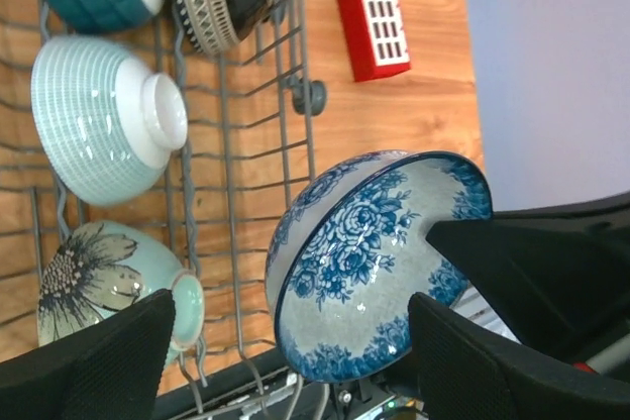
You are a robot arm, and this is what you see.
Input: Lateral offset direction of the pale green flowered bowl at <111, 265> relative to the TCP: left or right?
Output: For the pale green flowered bowl at <111, 265>, it's left.
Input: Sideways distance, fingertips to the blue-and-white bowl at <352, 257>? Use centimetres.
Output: It comes to 3.3 centimetres to the right.
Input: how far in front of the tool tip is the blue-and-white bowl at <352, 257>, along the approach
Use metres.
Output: The blue-and-white bowl at <352, 257>: 0.067 metres.
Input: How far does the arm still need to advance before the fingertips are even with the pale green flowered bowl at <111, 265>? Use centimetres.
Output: Still 7.3 centimetres.
